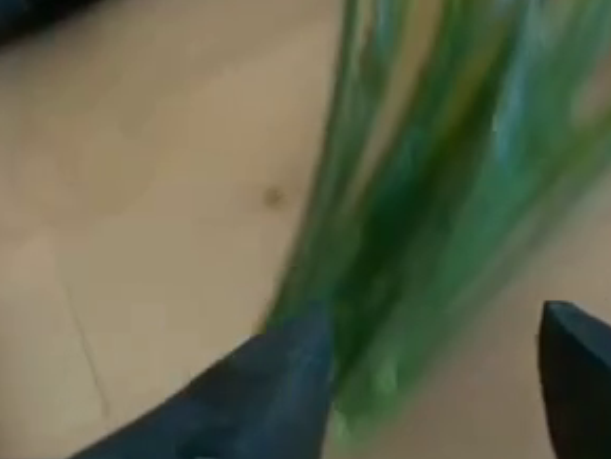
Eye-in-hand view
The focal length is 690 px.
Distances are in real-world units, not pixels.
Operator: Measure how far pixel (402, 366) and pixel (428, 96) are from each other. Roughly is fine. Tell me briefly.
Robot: Close to 2 inches.
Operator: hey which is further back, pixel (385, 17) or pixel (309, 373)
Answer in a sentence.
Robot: Pixel (385, 17) is the farther one.
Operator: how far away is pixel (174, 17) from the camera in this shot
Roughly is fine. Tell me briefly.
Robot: Close to 7 inches.
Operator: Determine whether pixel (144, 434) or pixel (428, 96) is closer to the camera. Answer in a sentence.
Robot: It looks like pixel (144, 434) is nearer.
